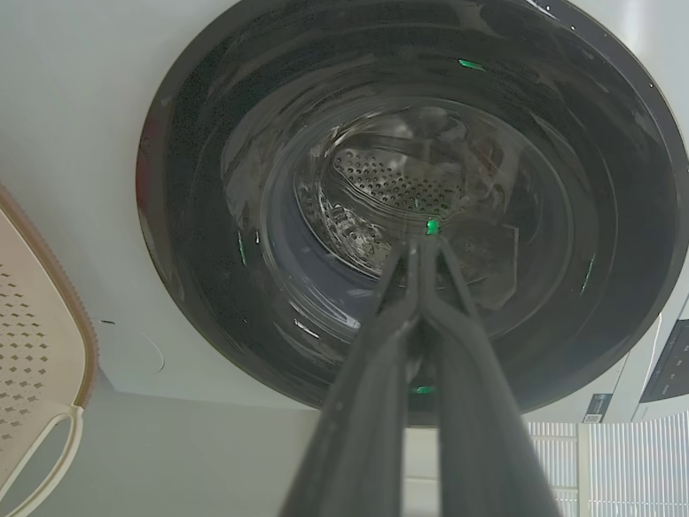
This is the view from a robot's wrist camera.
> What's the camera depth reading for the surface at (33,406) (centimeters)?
Roughly 52 centimetres.
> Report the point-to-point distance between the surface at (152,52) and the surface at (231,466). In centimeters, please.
Just about 90 centimetres.
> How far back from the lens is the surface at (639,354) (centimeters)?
It's 48 centimetres away.
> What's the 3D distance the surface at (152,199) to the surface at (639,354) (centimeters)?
Estimated: 56 centimetres.
